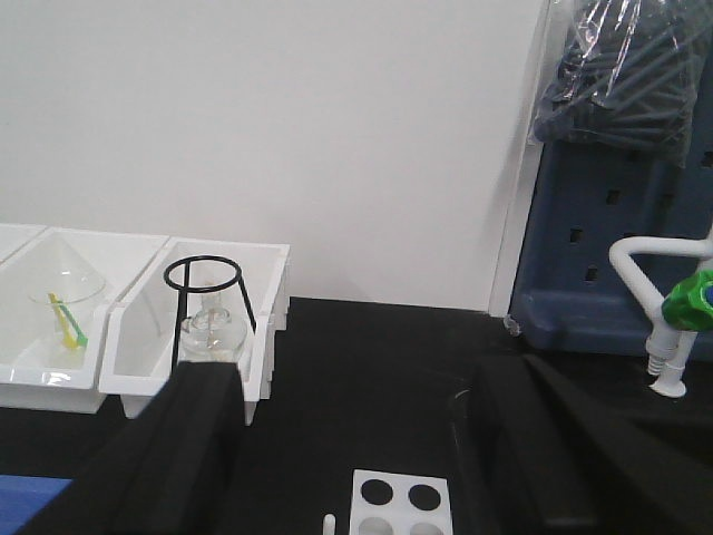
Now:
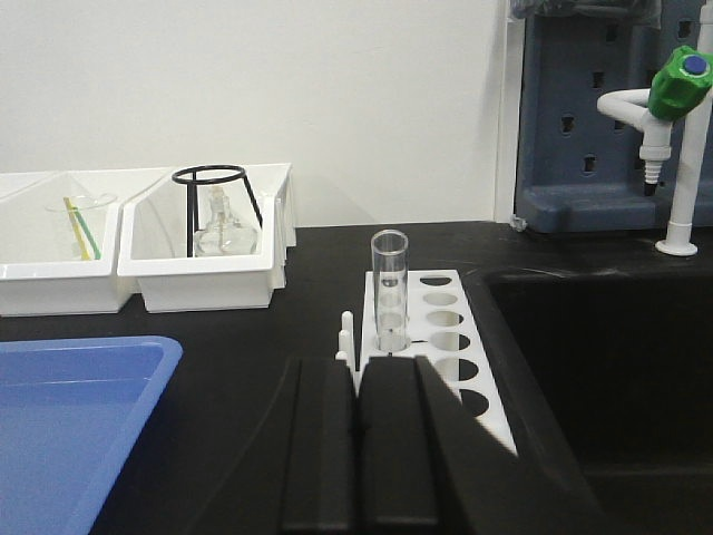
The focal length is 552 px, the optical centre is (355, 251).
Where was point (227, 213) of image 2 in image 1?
[218, 310]
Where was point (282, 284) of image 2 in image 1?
[267, 395]
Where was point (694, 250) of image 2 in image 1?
[683, 391]
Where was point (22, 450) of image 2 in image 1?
out of view
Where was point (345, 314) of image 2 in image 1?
[328, 518]
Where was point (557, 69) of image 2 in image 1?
[572, 183]
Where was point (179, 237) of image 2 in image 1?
[168, 322]
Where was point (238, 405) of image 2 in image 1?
out of view
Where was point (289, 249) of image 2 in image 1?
[278, 335]
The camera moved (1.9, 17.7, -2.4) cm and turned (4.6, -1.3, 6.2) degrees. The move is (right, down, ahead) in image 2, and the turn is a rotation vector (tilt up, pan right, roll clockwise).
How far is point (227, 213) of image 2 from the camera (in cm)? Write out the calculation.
Match in image 1: (218, 310)
Lens distortion: small
Without the rotation = (218, 310) rotated by (-4.6, 1.3, -6.2) degrees = (239, 369)
Parallax in y = 369 − 213 = 156 px
Pixels from centre = 369 − 251 = 118 px
Depth = (focal length × move down − pixels from centre × move ahead) ÷ parallax = (552 × 17.7 − 118 × (-2.4)) ÷ 156 = (9770.4 − (-283.2)) ÷ 156 = 10053.6 ÷ 156 = 64.4 cm
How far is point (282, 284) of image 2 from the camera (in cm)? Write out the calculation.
Match in image 1: (267, 395)
Lens distortion: small
Without the rotation = (267, 395) rotated by (-4.6, 1.3, -6.2) degrees = (297, 451)
Parallax in y = 451 − 284 = 167 px
Pixels from centre = 451 − 251 = 200 px
Depth = (focal length × move down − pixels from centre × move ahead) ÷ parallax = (552 × 17.7 − 200 × (-2.4)) ÷ 167 = (9770.4 − (-480)) ÷ 167 = 10250.4 ÷ 167 = 61.4 cm
